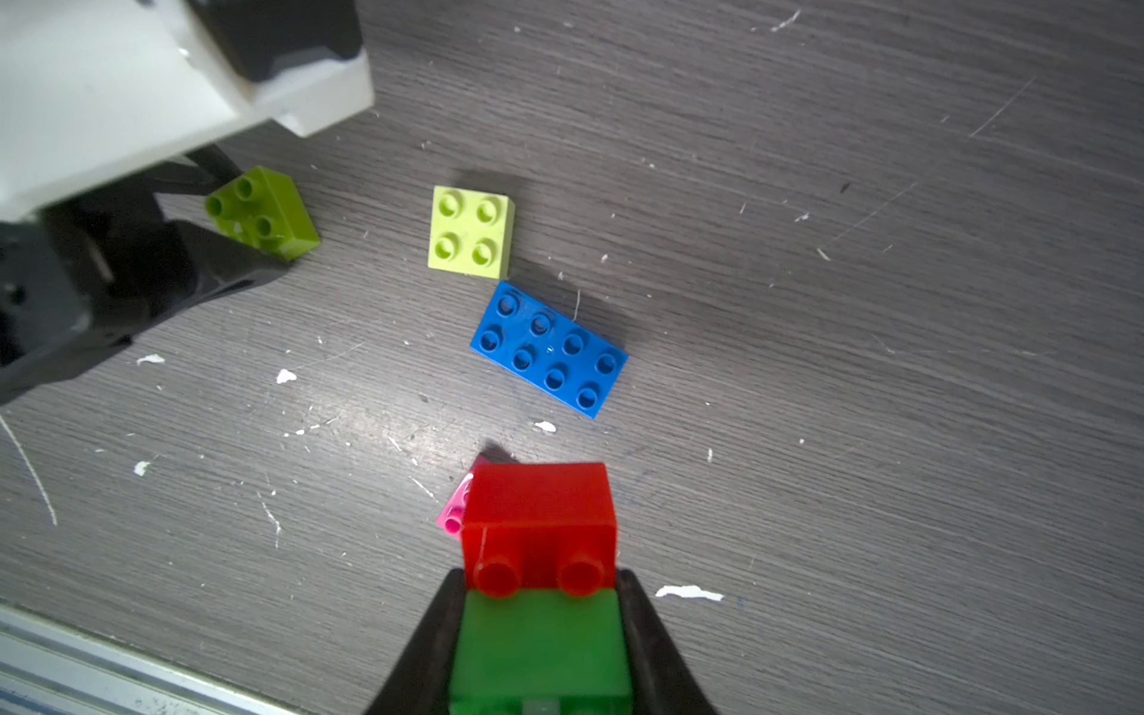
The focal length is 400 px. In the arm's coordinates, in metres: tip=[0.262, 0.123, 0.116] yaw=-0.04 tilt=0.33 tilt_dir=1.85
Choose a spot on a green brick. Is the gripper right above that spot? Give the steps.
Green brick: at (539, 644)
Going straight down, the gripper lands at: (578, 436)
Error right in the picture ~ 0.000 m
Error up in the picture ~ 0.007 m (measured in the arm's xy plane; from this camera angle, the point appears below the landing spot)
Picture right, in the arm's axes = (cos(yaw), sin(yaw)) = (cos(-0.04), sin(-0.04)) = (0.999, -0.040)
Picture up, in the arm's axes = (-sin(yaw), cos(yaw)) = (0.040, 0.999)
Move = error right * picture right + error up * picture up = 0.000 * (0.999, -0.040) + 0.007 * (0.040, 0.999) = (0.000, 0.007) m
Target = tip + move = (0.262, 0.123) + (0.000, 0.007) = (0.262, 0.130) m
Distance to move = sqrt(0.000**2 + 0.007**2) = 0.007 m
Lined up (within 0.02 m)? 0.007 < 0.02, so yes
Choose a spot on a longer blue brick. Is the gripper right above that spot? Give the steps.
Longer blue brick: at (548, 347)
Going straight down, the gripper lands at: (578, 436)
Error right in the picture ~ -0.013 m
Error up in the picture ~ 0.044 m
Picture right, in the arm's axes = (cos(yaw), sin(yaw)) = (cos(-0.04), sin(-0.04)) = (0.999, -0.040)
Picture up, in the arm's axes = (-sin(yaw), cos(yaw)) = (0.040, 0.999)
Move = error right * picture right + error up * picture up = -0.013 * (0.999, -0.040) + 0.044 * (0.040, 0.999) = (-0.011, 0.044) m
Target = tip + move = (0.262, 0.123) + (-0.011, 0.044) = (0.251, 0.167) m
Distance to move = sqrt((-0.011)**2 + 0.044**2) = 0.045 m
Lined up (within 0.02 m)? 0.045 >= 0.02, so no
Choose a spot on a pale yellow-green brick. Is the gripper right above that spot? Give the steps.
Pale yellow-green brick: at (472, 231)
Going straight down, the gripper lands at: (578, 436)
Error right in the picture ~ -0.045 m
Error up in the picture ~ 0.089 m
Picture right, in the arm's axes = (cos(yaw), sin(yaw)) = (cos(-0.04), sin(-0.04)) = (0.999, -0.040)
Picture up, in the arm's axes = (-sin(yaw), cos(yaw)) = (0.040, 0.999)
Move = error right * picture right + error up * picture up = -0.045 * (0.999, -0.040) + 0.089 * (0.040, 0.999) = (-0.041, 0.091) m
Target = tip + move = (0.262, 0.123) + (-0.041, 0.091) = (0.221, 0.214) m
Distance to move = sqrt((-0.041)**2 + 0.091**2) = 0.100 m
Lined up (within 0.02 m)? 0.100 >= 0.02, so no
